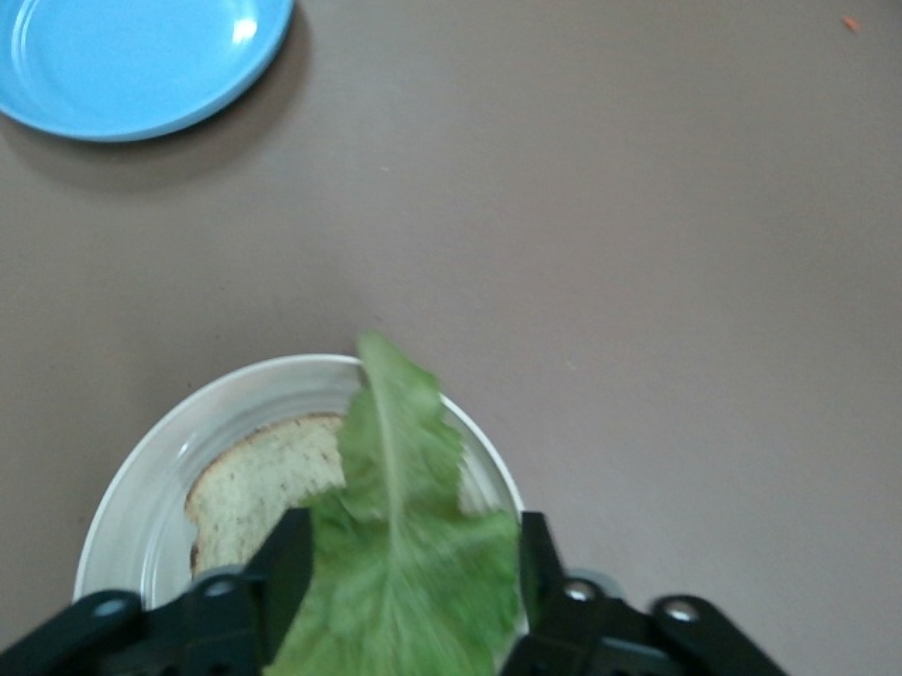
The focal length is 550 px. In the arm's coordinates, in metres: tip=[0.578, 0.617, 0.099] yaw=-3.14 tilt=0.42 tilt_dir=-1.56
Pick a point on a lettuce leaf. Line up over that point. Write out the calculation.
Lettuce leaf: pixel (412, 597)
Going straight down, the gripper lands at: (429, 530)
Offset right in the picture ≈ -0.008 m
Offset up in the picture ≈ -0.027 m
Picture right, in the arm's axes = (cos(yaw), sin(yaw)) = (cos(-3.14), sin(-3.14)) = (-1.000, -0.002)
Picture up, in the arm's axes = (-sin(yaw), cos(yaw)) = (0.002, -1.000)
Move = offset right × picture right + offset up × picture up = -0.008 × (-1.000, -0.002) + (-0.027) × (0.002, -1.000) = (0.008, 0.027) m
Target = tip + move = (0.578, 0.617) + (0.008, 0.027) = (0.586, 0.644) m
Length of the move = √(0.008² + 0.027²) = 0.028 m
Already lined up (within 0.02 m)? 0.028 ≥ 0.02, so no
